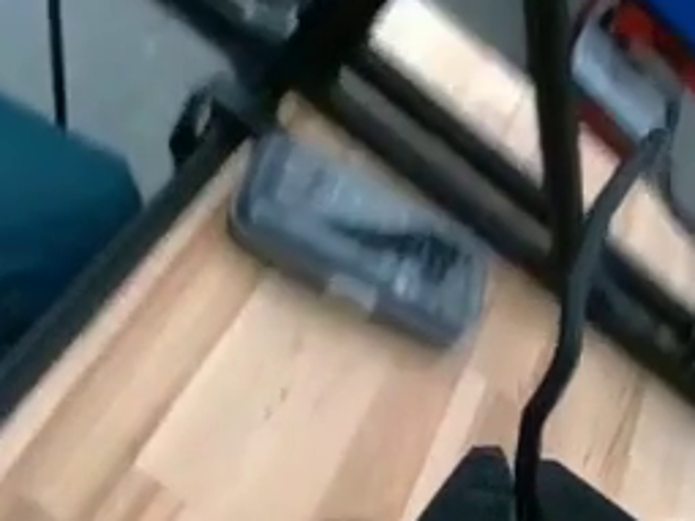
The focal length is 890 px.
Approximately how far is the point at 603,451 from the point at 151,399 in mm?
293

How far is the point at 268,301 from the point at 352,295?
47 mm

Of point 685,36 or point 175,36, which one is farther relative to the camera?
point 685,36

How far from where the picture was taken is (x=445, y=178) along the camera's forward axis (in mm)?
583

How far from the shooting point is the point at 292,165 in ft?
1.676

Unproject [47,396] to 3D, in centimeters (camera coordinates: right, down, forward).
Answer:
(-13.4, 6.2, 40.6)

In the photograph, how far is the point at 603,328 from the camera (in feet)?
1.971

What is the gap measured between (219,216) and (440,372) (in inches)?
6.13

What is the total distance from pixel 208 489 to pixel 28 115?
0.986 feet

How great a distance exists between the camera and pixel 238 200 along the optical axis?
48.9 centimetres

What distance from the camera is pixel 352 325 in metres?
0.508

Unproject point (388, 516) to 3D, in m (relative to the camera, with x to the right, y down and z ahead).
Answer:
(0.022, 0.135, 0.454)

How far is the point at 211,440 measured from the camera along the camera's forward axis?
430mm

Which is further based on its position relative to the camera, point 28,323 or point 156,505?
point 28,323

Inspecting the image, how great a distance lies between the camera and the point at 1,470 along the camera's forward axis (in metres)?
0.381

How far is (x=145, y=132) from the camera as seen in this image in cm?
145.5

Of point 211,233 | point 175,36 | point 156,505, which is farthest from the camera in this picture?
point 175,36
